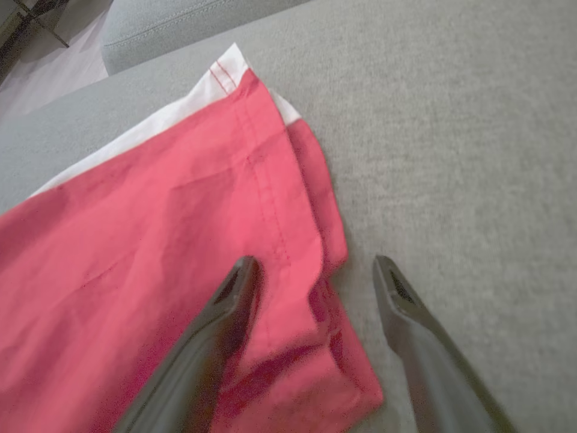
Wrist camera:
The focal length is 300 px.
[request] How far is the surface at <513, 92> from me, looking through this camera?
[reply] about 4.6in
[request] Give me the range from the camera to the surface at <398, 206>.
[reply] about 4.3in
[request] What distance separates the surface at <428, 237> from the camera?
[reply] about 4.0in
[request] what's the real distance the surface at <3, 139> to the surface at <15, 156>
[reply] about 2.1in
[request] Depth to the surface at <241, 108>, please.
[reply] about 6.6in
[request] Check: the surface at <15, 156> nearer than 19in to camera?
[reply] yes
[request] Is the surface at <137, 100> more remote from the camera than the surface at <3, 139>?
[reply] no
